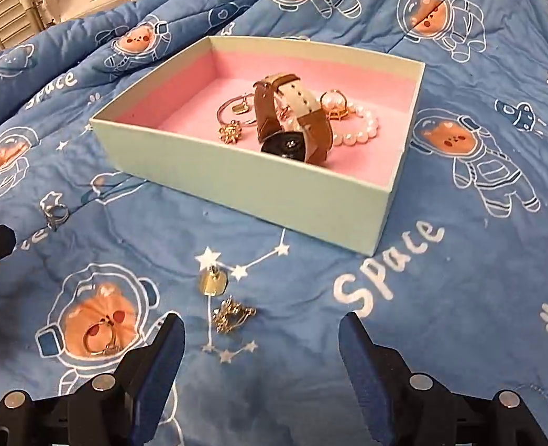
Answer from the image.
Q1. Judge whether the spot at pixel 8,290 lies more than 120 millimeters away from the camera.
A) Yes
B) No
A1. A

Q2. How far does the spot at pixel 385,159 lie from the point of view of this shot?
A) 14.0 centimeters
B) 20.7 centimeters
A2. B

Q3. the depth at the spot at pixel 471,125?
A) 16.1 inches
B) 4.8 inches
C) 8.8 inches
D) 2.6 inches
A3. C

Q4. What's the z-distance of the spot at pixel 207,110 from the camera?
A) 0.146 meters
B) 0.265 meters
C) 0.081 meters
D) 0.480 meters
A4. B

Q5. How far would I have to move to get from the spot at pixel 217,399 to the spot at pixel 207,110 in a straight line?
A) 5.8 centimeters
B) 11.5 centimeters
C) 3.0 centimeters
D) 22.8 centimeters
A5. D

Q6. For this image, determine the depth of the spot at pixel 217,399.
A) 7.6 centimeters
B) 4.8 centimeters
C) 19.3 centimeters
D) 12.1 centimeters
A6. D

